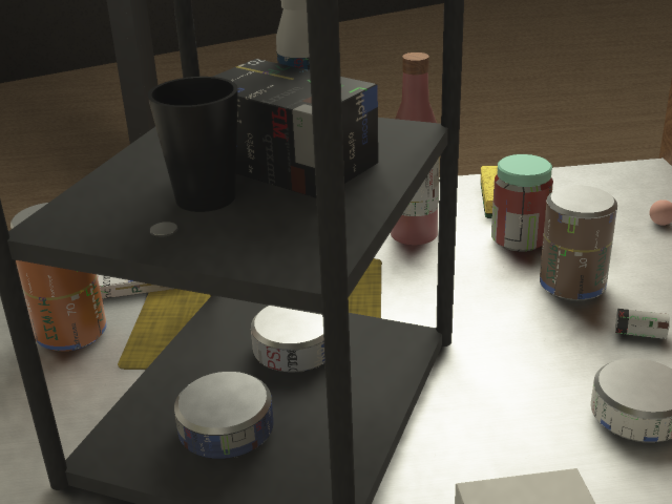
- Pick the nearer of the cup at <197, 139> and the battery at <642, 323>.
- the cup
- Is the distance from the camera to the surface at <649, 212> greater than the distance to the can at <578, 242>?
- yes
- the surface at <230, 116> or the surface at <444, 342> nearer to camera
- the surface at <230, 116>
